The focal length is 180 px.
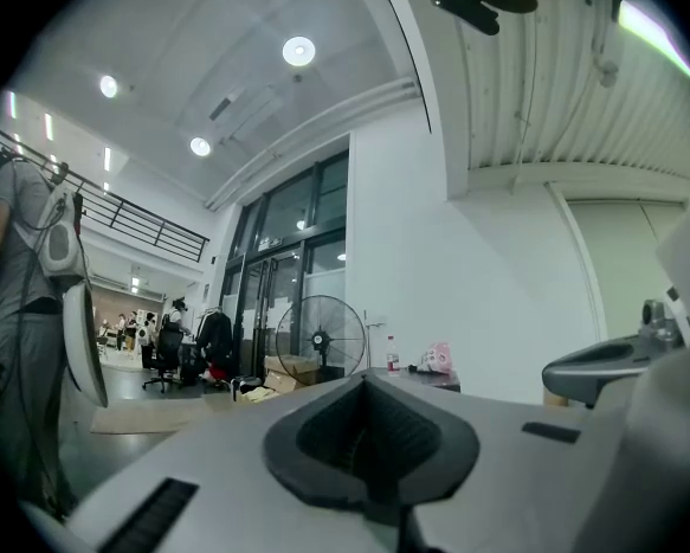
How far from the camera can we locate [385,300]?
158.5 cm

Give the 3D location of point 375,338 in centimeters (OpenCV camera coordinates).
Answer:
(27.2, 55.3, 152.4)

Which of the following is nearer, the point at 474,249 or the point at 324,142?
the point at 474,249

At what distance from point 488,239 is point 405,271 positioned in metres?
0.796

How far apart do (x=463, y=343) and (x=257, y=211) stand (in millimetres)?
4705

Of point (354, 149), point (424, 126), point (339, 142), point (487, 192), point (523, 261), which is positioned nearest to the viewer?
point (523, 261)

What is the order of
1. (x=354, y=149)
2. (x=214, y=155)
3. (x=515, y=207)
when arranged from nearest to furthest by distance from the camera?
(x=515, y=207)
(x=354, y=149)
(x=214, y=155)

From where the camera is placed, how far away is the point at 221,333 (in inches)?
107.17

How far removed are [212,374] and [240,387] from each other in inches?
61.70

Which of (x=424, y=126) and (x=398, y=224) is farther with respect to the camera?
(x=424, y=126)

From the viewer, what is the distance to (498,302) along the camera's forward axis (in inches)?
43.18

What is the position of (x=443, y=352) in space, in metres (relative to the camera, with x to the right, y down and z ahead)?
(0.528, 0.411, 0.834)

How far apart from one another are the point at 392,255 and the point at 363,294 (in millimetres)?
469

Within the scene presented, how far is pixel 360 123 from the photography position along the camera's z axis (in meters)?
2.723

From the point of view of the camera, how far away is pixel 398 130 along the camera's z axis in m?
2.190

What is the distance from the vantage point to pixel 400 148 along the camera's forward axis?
204.7 cm

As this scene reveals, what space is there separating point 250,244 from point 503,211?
4.284 meters

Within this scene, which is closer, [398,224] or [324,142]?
[398,224]

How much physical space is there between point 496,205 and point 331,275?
6.681ft

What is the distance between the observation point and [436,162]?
171.5cm

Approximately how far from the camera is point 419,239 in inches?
62.01

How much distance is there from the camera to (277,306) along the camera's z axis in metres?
2.709

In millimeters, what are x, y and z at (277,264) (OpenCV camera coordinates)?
(-1174, -210, 3033)
